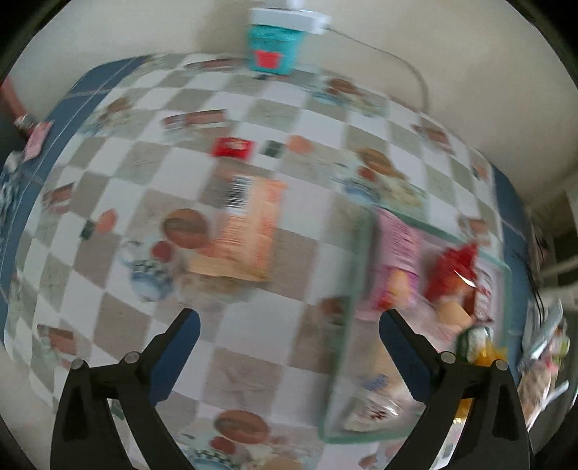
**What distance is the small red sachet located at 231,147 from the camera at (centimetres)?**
22.2

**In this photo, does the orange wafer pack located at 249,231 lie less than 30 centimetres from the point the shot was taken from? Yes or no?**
Yes.

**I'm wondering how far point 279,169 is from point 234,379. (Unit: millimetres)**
213

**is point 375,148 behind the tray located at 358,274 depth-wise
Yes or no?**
Yes.

